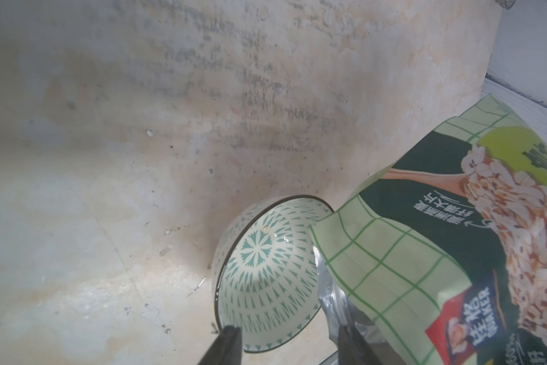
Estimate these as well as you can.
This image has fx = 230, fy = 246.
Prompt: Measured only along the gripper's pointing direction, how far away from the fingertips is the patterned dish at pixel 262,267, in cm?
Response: 10.6 centimeters from the fingertips.

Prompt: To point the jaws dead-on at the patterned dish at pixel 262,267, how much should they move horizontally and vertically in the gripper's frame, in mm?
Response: It's 19 millimeters left and 63 millimeters down.

